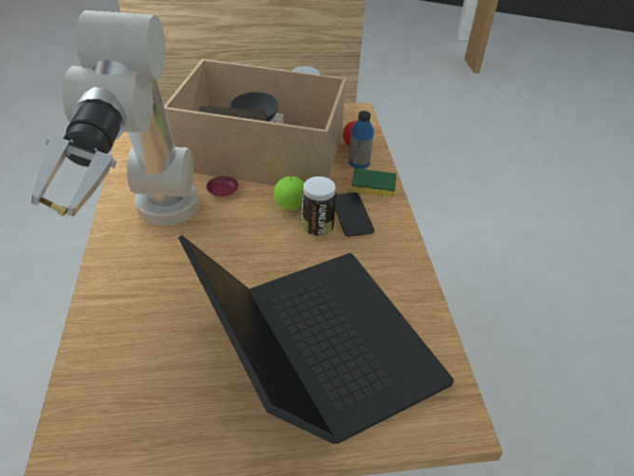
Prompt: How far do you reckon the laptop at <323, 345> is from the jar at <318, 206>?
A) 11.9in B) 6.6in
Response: A)

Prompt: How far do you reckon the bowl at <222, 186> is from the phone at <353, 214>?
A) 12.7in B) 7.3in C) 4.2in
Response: A)

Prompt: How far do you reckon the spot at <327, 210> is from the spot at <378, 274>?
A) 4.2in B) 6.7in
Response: B)

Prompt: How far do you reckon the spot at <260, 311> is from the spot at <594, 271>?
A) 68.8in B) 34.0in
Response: A)

